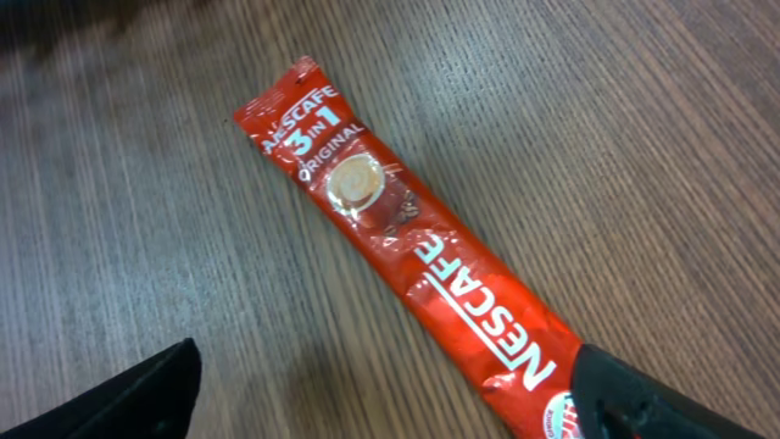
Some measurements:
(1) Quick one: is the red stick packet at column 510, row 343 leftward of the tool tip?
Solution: No.
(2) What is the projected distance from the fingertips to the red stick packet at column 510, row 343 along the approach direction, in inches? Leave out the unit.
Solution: 0.4
